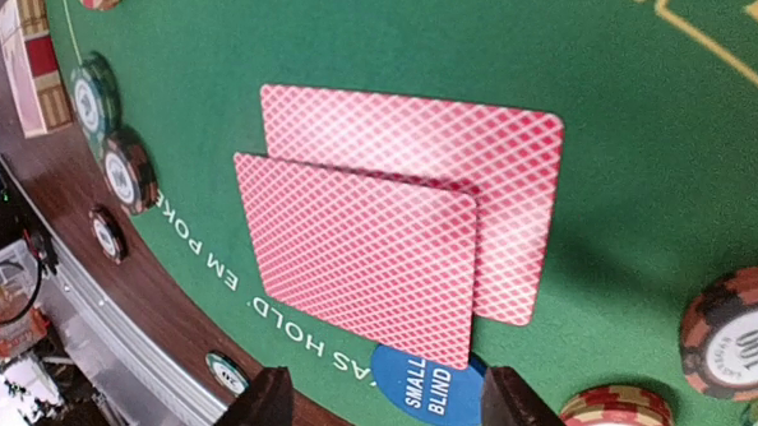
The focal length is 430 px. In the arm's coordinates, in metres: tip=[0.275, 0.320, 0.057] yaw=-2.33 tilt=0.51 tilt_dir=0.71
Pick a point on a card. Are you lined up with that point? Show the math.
Card: at (371, 255)
Where the gripper would land: (443, 310)
Error right in the picture: about -0.024 m
Error up in the picture: about 0.013 m
Picture right, in the arm's axes = (cos(yaw), sin(yaw)) = (cos(-2.33), sin(-2.33)) = (-0.688, -0.725)
Picture up, in the arm's axes = (-sin(yaw), cos(yaw)) = (0.725, -0.688)
Move = error right * picture right + error up * picture up = -0.024 * (-0.688, -0.725) + 0.013 * (0.725, -0.688) = (0.026, 0.008) m
Target = tip + move = (0.275, 0.320) + (0.026, 0.008) = (0.301, 0.328) m
Distance to move = sqrt(0.026^2 + 0.008^2) = 0.027 m
Lined up (within 0.02 m)? 0.027 >= 0.02, so no
